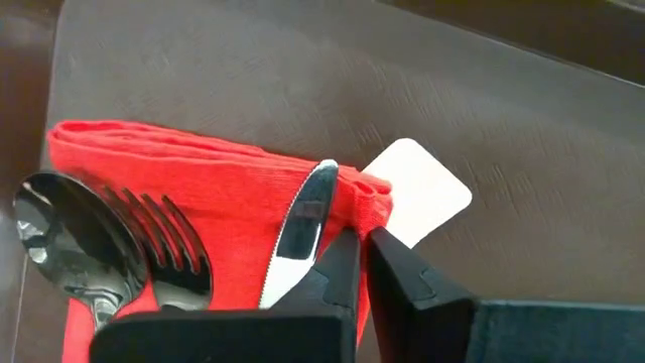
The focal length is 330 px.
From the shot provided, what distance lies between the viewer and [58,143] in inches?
4.40

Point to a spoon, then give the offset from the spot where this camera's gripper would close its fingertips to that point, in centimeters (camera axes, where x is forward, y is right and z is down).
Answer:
[55, 237], offset (0.4, -10.6, 0.1)

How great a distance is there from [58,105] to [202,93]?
0.060m

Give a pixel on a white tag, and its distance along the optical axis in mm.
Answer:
(418,202), 121 mm

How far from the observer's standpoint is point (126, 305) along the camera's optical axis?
4.69 inches

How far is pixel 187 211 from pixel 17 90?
8.4 centimetres

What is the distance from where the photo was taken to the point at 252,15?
116 mm

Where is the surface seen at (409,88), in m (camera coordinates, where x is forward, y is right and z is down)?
(0.115, 0.028, -0.033)

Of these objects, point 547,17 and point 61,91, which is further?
point 61,91

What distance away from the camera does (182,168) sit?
0.367ft

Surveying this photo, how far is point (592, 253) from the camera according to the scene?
0.121m

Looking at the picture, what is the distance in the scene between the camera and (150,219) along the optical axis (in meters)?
0.115

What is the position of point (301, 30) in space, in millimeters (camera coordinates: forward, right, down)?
(115, -10, -53)

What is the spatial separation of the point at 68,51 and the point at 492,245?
0.179 m

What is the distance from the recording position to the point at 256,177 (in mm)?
112

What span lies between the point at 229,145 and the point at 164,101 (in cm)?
3.2

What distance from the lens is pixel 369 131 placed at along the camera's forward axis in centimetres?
12.0
